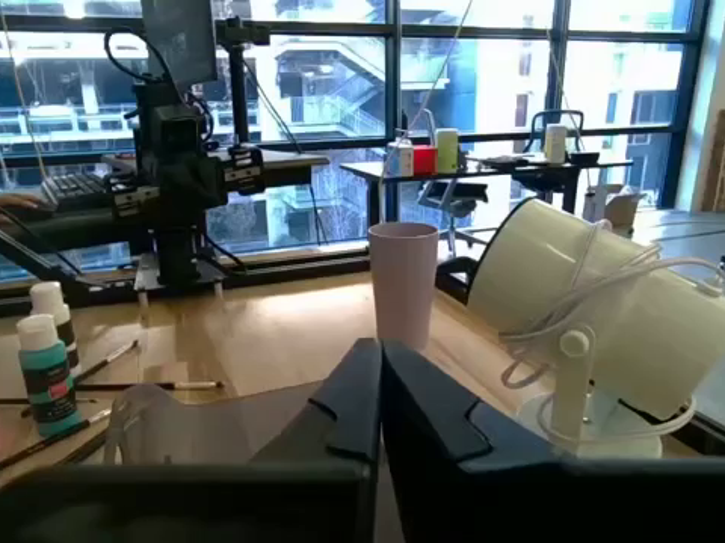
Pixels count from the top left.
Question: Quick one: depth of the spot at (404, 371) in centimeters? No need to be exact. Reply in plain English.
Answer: The z-distance from the camera to the spot at (404, 371) is 9 centimeters.

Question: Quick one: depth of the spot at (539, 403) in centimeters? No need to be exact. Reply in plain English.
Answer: The z-distance from the camera to the spot at (539, 403) is 41 centimeters.

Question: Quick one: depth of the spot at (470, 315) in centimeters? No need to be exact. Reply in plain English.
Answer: The z-distance from the camera to the spot at (470, 315) is 64 centimeters.

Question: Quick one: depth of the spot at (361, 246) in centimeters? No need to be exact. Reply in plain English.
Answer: The z-distance from the camera to the spot at (361, 246) is 92 centimeters.

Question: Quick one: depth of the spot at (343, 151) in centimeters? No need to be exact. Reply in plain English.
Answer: The z-distance from the camera to the spot at (343, 151) is 375 centimeters.

